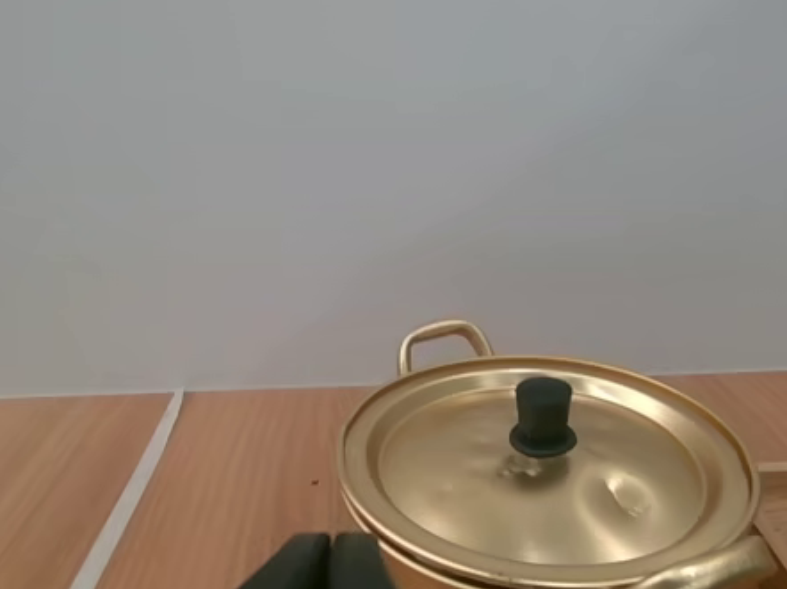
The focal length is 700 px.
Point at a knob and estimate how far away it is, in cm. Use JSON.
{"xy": [543, 436], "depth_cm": 27.9}
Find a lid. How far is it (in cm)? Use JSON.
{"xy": [535, 474], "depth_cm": 27.0}
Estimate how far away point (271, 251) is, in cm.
45.4
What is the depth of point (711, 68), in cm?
40.6
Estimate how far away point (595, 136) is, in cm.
42.3
